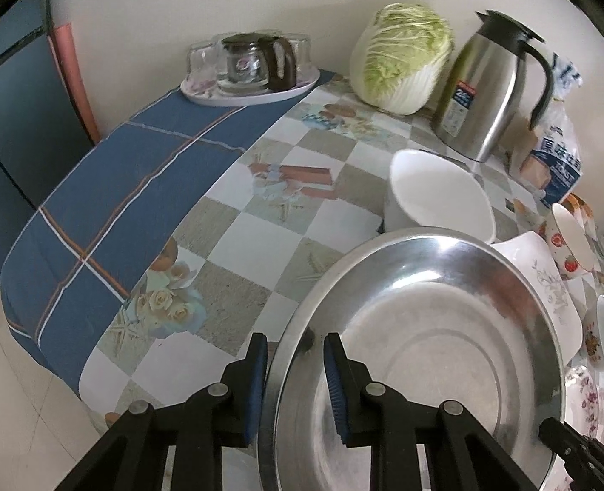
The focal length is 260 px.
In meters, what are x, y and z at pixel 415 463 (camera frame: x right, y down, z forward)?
(0.028, 0.051, 0.041)

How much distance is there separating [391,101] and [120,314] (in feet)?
1.487

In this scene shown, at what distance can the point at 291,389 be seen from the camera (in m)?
0.106

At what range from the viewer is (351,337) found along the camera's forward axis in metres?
0.141

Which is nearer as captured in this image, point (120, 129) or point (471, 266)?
point (471, 266)

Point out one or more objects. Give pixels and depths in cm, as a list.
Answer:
- steel plate [430,347]: 14.2 cm
- blue checked cloth [124,194]: 26.0 cm

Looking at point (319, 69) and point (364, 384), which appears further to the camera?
point (319, 69)

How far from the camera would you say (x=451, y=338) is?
14.6 cm

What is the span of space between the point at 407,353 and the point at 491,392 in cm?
8.0

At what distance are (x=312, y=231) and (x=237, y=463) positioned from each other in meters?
0.205

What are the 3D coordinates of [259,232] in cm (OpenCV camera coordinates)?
(-3.9, -1.2, 23.7)

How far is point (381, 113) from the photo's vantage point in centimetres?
39.1

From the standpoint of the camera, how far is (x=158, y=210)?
0.810 feet

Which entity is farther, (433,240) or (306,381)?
(433,240)

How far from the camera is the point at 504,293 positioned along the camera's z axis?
15.1 centimetres

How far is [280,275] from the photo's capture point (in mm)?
215

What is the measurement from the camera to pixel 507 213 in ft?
0.959

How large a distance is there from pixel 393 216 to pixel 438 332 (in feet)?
0.330
